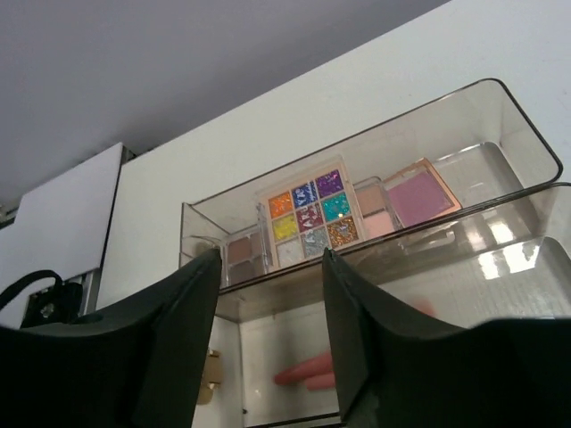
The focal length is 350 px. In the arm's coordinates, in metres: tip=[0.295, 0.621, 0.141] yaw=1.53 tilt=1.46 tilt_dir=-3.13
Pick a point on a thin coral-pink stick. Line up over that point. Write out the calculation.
Thin coral-pink stick: at (307, 373)
Spot straight below the gripper: (347, 324)
Offset right in the picture ~ -0.031 m
Offset up in the picture ~ -0.028 m
Picture right, in the arm's axes = (cos(yaw), sin(yaw)) = (cos(1.53), sin(1.53)) = (0.041, 0.999)
Picture up, in the arm's axes = (-sin(yaw), cos(yaw)) = (-0.999, 0.041)
Move = offset right * picture right + offset up * picture up = -0.031 * (0.041, 0.999) + (-0.028) * (-0.999, 0.041) = (0.027, -0.032) m
Goal = tip + move = (0.295, 0.621) + (0.027, -0.032) = (0.322, 0.589) m
Distance to move = sqrt(0.027**2 + (-0.032)**2) = 0.042 m
Lined up already (within 0.02 m)? 0.042 >= 0.02, so no
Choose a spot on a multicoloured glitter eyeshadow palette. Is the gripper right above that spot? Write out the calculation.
Multicoloured glitter eyeshadow palette: at (307, 218)
Spot straight below the gripper: (347, 324)
Offset right in the picture ~ -0.009 m
Offset up in the picture ~ 0.060 m
Picture right, in the arm's axes = (cos(yaw), sin(yaw)) = (cos(1.53), sin(1.53)) = (0.041, 0.999)
Picture up, in the arm's axes = (-sin(yaw), cos(yaw)) = (-0.999, 0.041)
Move = offset right * picture right + offset up * picture up = -0.009 * (0.041, 0.999) + 0.060 * (-0.999, 0.041) = (-0.060, -0.007) m
Goal = tip + move = (0.295, 0.621) + (-0.060, -0.007) = (0.235, 0.614) m
Distance to move = sqrt((-0.060)**2 + (-0.007)**2) = 0.060 m
Lined up (within 0.02 m)? 0.060 >= 0.02, so no
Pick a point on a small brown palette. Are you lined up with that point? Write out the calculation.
Small brown palette: at (242, 257)
Spot straight below the gripper: (347, 324)
Offset right in the picture ~ -0.068 m
Offset up in the picture ~ 0.050 m
Picture right, in the arm's axes = (cos(yaw), sin(yaw)) = (cos(1.53), sin(1.53)) = (0.041, 0.999)
Picture up, in the arm's axes = (-sin(yaw), cos(yaw)) = (-0.999, 0.041)
Move = offset right * picture right + offset up * picture up = -0.068 * (0.041, 0.999) + 0.050 * (-0.999, 0.041) = (-0.053, -0.066) m
Goal = tip + move = (0.295, 0.621) + (-0.053, -0.066) = (0.242, 0.555) m
Distance to move = sqrt((-0.053)**2 + (-0.066)**2) = 0.085 m
Lined up (within 0.02 m)? 0.085 >= 0.02, so no
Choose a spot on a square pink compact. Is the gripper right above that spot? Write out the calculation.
Square pink compact: at (418, 198)
Spot straight below the gripper: (347, 324)
Offset right in the picture ~ 0.062 m
Offset up in the picture ~ 0.068 m
Picture right, in the arm's axes = (cos(yaw), sin(yaw)) = (cos(1.53), sin(1.53)) = (0.041, 0.999)
Picture up, in the arm's axes = (-sin(yaw), cos(yaw)) = (-0.999, 0.041)
Move = offset right * picture right + offset up * picture up = 0.062 * (0.041, 0.999) + 0.068 * (-0.999, 0.041) = (-0.065, 0.065) m
Goal = tip + move = (0.295, 0.621) + (-0.065, 0.065) = (0.230, 0.686) m
Distance to move = sqrt((-0.065)**2 + 0.065**2) = 0.092 m
Lined up (within 0.02 m)? 0.092 >= 0.02, so no
